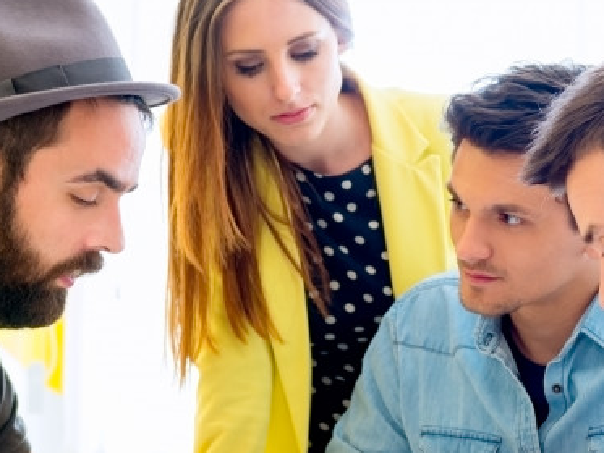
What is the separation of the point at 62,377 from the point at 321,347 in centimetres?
178

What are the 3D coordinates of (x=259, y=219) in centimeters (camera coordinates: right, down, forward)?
(-6, -1, 250)

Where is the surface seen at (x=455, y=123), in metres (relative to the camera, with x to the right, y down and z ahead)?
(0.20, -0.13, 2.08)

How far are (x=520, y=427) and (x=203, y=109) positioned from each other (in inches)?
30.2

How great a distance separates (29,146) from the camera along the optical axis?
1.85 meters

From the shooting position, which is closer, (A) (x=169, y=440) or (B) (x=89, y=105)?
(B) (x=89, y=105)

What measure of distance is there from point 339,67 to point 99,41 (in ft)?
2.20

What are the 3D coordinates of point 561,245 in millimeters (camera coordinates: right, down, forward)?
(323, 24, 2014)

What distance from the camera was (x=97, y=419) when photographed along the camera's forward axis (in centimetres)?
396

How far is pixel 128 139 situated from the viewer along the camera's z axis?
1.90 meters

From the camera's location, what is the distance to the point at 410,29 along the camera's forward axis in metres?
3.69

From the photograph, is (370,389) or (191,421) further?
(191,421)

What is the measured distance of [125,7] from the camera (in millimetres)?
4042

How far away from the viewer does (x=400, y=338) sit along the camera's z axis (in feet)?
6.99

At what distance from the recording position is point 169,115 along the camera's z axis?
253 cm

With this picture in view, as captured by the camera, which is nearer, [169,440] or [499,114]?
[499,114]

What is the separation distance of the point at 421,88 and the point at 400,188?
1.19 metres

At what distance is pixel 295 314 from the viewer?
2.44 metres

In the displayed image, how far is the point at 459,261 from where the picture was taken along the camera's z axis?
2014 mm

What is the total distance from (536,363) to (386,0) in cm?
180

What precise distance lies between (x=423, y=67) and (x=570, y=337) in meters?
1.75
